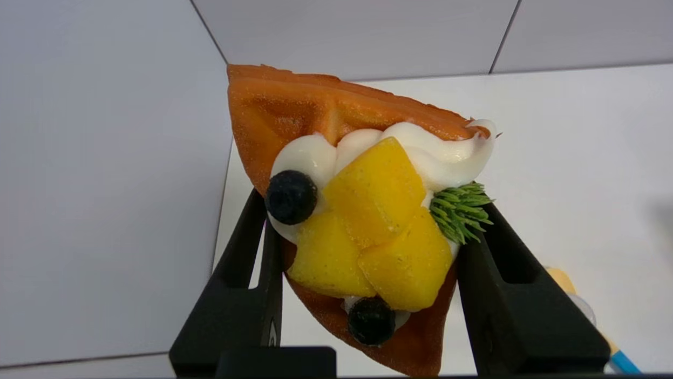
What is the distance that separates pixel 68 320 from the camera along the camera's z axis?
25.6 cm

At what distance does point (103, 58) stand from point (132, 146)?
0.252 ft

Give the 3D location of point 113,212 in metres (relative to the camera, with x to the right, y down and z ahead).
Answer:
(-0.193, 0.020, 0.300)

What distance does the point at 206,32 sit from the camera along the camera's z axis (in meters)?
0.467

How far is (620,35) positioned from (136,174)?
0.624m

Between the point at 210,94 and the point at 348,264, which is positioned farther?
the point at 210,94

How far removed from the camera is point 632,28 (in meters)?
0.456

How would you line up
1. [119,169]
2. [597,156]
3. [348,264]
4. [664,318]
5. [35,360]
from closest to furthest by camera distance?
[348,264] < [35,360] < [119,169] < [664,318] < [597,156]

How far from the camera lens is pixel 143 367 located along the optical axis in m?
0.335

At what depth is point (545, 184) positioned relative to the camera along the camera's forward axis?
1.510 feet

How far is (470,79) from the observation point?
543mm

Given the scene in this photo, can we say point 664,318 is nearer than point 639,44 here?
Yes

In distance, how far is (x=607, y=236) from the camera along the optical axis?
0.424 m

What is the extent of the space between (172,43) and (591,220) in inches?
21.52

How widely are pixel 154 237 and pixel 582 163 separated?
0.539 meters

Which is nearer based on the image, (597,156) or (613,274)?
(613,274)

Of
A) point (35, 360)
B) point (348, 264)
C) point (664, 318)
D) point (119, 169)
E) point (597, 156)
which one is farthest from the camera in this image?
point (597, 156)

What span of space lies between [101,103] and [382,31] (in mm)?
346

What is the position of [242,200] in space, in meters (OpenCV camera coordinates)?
(-0.137, 0.016, 0.508)

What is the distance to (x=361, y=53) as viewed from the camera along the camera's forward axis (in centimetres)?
51.0

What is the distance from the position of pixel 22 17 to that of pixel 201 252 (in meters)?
0.296

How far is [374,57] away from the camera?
51.6cm

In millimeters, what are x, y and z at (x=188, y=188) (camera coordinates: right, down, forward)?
(-179, -1, 422)
